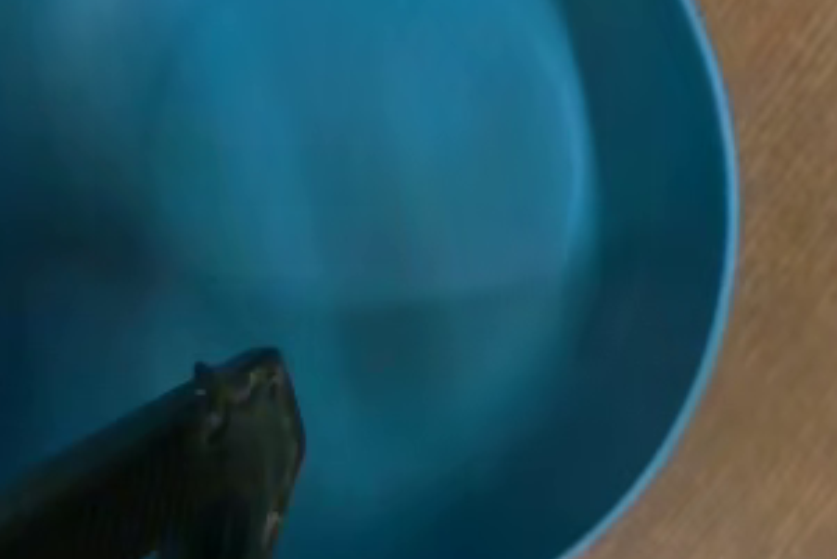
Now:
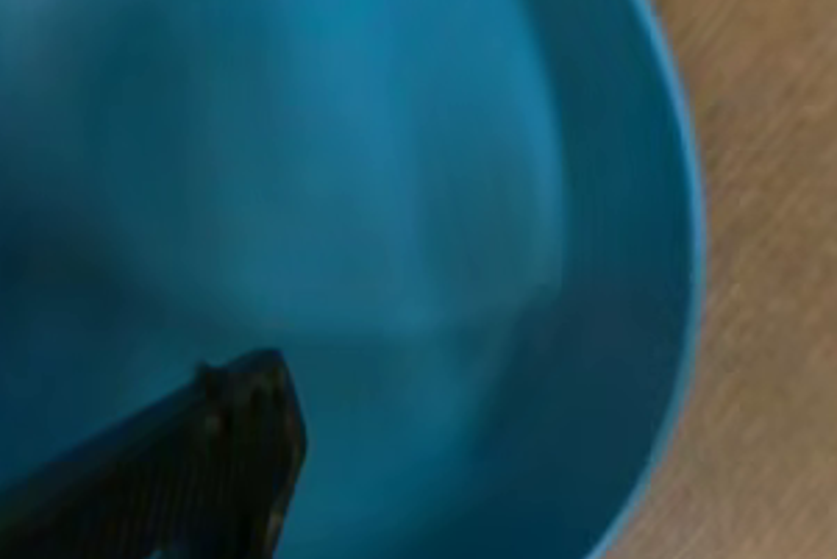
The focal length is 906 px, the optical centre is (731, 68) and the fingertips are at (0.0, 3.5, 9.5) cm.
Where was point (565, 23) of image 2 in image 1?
[592, 13]
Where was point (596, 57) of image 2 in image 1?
[621, 42]
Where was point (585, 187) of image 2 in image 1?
[611, 162]
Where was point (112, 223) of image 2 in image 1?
[161, 209]
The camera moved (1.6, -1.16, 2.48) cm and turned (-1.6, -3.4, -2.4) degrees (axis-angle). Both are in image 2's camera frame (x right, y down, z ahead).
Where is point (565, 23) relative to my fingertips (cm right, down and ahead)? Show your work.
Match in image 1: (592, 13)
Lens distortion: small
Without the rotation = (592, 13) rotated by (1.6, 3.4, 2.4) degrees = (649, -17)
Shift in x = 649 - 565 = 84 px
Pixels from centre = 649 - 731 = -82 px
Depth = (focal length × move right - pixels from centre × move ahead) / shift = (906 × 1.6 - (-82) × 2.48) / 84 = (1449.6 - (-203.36)) / 84 = 1652.96 / 84 = 19.7 cm
Right of the camera = (x - centre x) × depth / focal length = (565 - 731) × 19.7 / 906 = -3.6 cm
Down from the camera = (y - centre y) × depth / focal length = (23 - 68) × 19.7 / 906 = -1.0 cm
From the fingertips = (right, down, depth) - fingertips = (-3.6, -1.0, 19.7) - (0.0, 3.5, 9.5) = (-3.6, -4.5, 10.2) cm
Between the fingers? no
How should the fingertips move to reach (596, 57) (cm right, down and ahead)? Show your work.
Match in image 1: (621, 42)
Lens distortion: small
Without the rotation = (621, 42) rotated by (1.6, 3.4, 2.4) degrees = (677, 13)
Shift in x = 677 - 596 = 81 px
Pixels from centre = 677 - 731 = -54 px
Depth = (focal length × move right - pixels from centre × move ahead) / shift = (906 × 1.6 - (-54) × 2.48) / 81 = (1449.6 - (-133.92)) / 81 = 1583.52 / 81 = 19.5 cm
Right of the camera = (x - centre x) × depth / focal length = (596 - 731) × 19.5 / 906 = -2.9 cm
Down from the camera = (y - centre y) × depth / focal length = (57 - 68) × 19.5 / 906 = -0.2 cm
From the fingertips = (right, down, depth) - fingertips = (-2.9, -0.2, 19.5) - (0.0, 3.5, 9.5) = (-2.9, -3.7, 10.0) cm
Between the fingers? no
